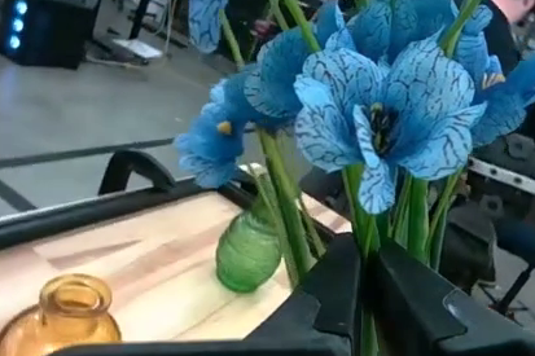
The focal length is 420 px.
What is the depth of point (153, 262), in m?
0.463
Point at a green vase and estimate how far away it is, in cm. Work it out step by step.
Position in the image: (249, 255)
Edges: (229, 226), (272, 273)
Apparent size = sqrt((272 - 229)**2 + (273 - 226)**2) = 64 px
Physical size ~ 7.4 cm
Depth = focal length * physical size / apparent size = 420 * 7.4 / 64 = 48.6 cm
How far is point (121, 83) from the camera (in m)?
3.536
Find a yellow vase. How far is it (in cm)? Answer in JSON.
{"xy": [68, 321], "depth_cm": 21.7}
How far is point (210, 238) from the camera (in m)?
0.552
